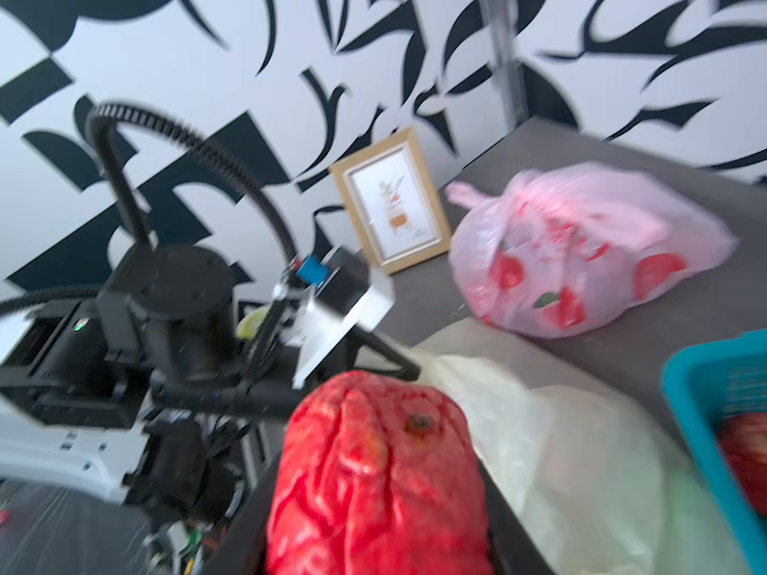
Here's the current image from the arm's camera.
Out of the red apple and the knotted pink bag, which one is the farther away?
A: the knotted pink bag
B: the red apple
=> A
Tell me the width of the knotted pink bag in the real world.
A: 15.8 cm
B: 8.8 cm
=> A
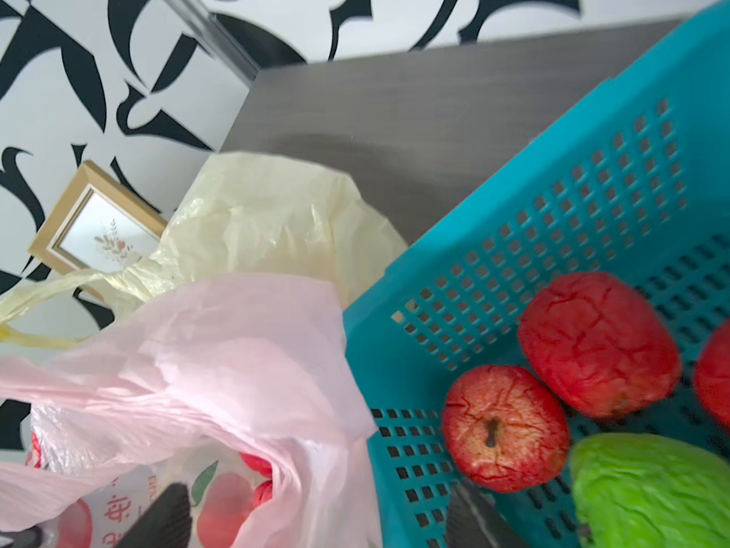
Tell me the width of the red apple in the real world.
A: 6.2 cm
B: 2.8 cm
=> A
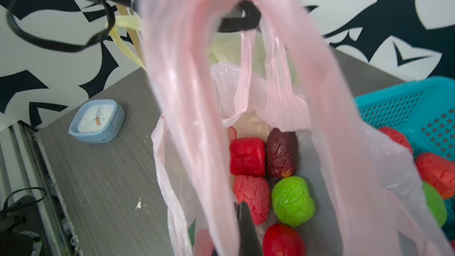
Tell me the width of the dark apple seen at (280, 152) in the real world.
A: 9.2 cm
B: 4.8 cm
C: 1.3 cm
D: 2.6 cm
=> B
